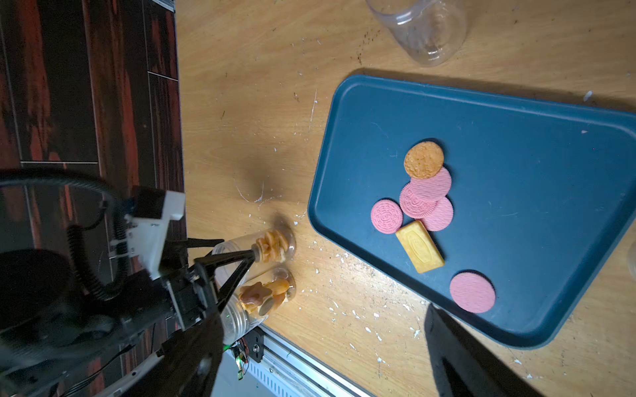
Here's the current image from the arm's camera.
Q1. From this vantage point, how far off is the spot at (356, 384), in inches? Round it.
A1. 14

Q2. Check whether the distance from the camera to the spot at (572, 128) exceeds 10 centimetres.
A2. yes

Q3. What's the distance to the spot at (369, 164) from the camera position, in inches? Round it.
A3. 12

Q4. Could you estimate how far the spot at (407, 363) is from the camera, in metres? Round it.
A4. 0.30

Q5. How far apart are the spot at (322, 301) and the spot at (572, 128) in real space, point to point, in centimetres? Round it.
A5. 36

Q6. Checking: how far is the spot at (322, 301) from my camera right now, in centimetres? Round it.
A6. 38

